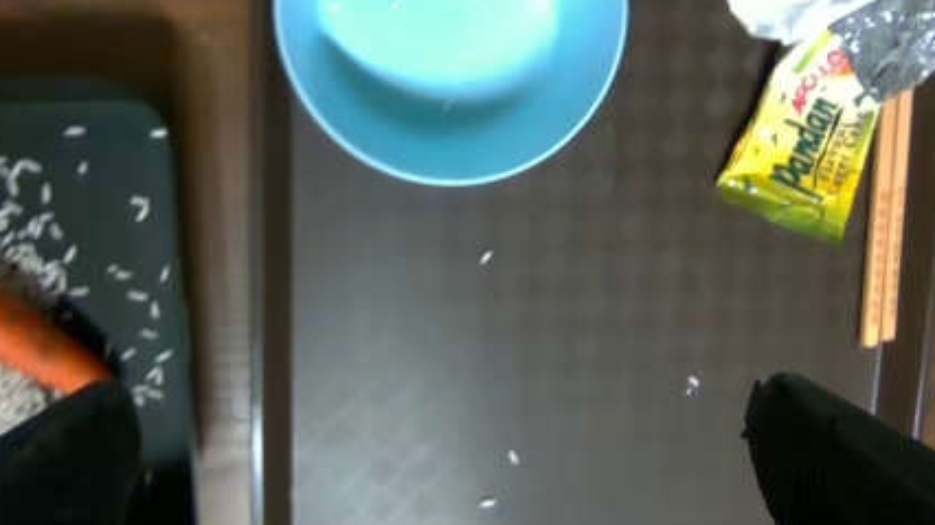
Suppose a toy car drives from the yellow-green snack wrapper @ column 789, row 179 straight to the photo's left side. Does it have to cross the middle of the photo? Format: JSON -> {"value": "yes"}
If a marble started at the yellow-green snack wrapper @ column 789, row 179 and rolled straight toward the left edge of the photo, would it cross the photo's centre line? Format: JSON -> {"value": "yes"}
